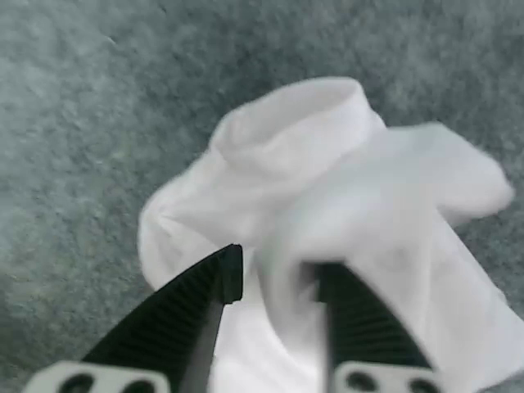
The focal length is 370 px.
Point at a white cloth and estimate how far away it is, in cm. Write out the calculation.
Position in the image: (303, 175)
Edge pixels: (139, 235), (456, 235)
Apparent span = 456 − 139 = 317 px
True span ≈ 13.4 cm
Distance from the camera = focal length × true span / apparent span = 370 × 13.4 / 317 = 15.6 cm
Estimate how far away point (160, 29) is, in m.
0.14
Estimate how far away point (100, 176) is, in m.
0.16
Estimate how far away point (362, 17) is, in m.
0.14
